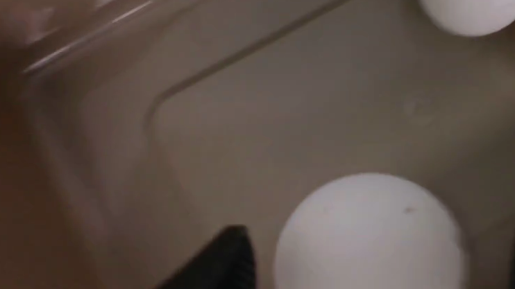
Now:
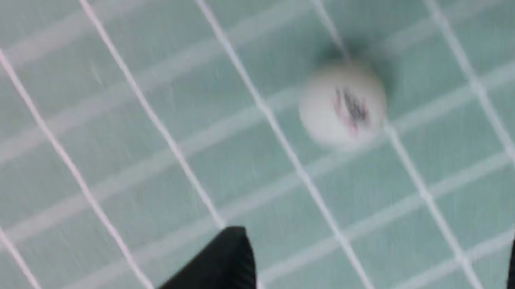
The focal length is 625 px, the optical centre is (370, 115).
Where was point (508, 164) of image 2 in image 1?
out of view
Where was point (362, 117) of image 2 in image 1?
out of view
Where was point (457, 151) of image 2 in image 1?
out of view
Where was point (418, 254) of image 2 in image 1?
out of view
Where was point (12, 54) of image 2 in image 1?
out of view
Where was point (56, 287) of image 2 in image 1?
out of view
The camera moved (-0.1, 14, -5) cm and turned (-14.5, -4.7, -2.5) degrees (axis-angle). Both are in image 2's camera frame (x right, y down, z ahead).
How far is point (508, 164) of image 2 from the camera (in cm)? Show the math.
Same point in image 1: out of view, so can't triangulate
Depth ≈ 32.0 cm
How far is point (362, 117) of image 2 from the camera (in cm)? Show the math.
Same point in image 1: out of view, so can't triangulate
Depth ≈ 31.0 cm
